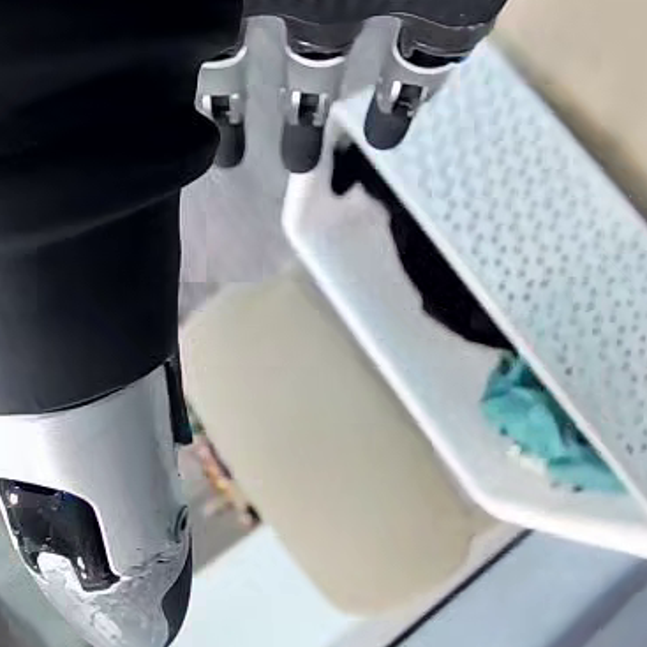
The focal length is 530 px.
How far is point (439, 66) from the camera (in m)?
0.13
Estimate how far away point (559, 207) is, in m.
0.36
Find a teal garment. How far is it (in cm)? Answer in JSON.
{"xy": [519, 406], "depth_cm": 49.7}
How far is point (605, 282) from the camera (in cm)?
35.2
